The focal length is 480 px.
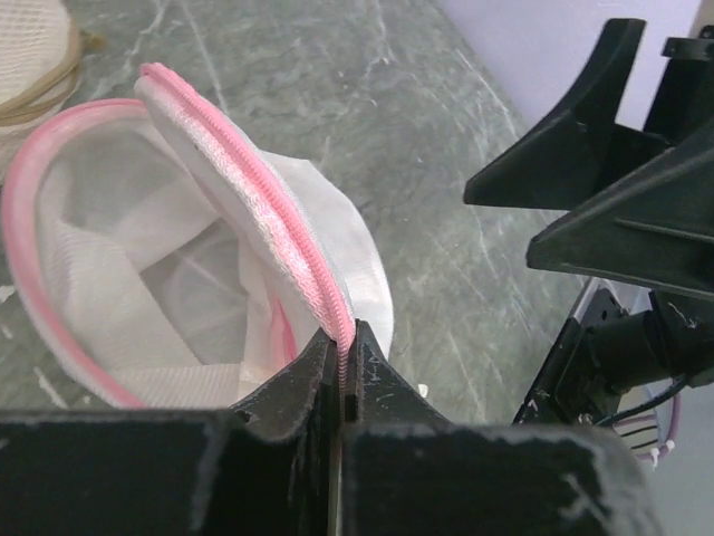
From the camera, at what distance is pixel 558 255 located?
188 millimetres

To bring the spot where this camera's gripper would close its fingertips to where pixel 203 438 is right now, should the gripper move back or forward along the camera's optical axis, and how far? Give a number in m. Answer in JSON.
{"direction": "back", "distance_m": 0.116}

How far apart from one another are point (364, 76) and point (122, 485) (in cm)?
46.6

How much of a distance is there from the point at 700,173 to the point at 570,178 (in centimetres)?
8.4

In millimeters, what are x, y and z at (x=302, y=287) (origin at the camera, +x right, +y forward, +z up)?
(-13, 119, -5)

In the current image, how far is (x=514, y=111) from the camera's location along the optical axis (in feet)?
2.03

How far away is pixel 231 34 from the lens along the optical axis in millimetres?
377

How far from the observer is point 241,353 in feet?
0.79

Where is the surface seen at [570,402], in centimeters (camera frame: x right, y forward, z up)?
(18.2, 40.3, -11.4)

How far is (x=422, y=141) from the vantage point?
1.520ft

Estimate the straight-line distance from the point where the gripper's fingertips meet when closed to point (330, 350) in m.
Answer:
0.04

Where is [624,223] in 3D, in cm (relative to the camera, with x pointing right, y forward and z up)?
(10.4, 18.5, 1.7)

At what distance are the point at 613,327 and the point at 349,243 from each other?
302 mm

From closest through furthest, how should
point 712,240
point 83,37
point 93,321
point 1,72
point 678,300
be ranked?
point 712,240, point 93,321, point 1,72, point 83,37, point 678,300

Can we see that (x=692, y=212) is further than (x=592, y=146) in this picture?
No

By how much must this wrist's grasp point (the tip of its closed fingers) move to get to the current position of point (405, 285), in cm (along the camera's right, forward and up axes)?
(3.9, 21.5, 0.5)

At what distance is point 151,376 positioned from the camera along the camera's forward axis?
20.8 cm

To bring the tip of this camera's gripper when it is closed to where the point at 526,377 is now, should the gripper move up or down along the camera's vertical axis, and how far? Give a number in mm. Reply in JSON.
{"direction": "down", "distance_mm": 74}

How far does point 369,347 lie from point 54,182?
171mm

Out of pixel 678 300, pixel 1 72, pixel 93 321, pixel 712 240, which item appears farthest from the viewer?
pixel 678 300

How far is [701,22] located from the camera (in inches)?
8.61

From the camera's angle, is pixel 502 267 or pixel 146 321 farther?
pixel 502 267

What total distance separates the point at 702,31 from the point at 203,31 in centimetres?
31.6

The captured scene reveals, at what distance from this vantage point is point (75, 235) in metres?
0.21

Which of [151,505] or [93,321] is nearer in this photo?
[151,505]

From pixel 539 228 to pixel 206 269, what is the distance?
38.5 cm

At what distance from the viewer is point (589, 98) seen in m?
0.24
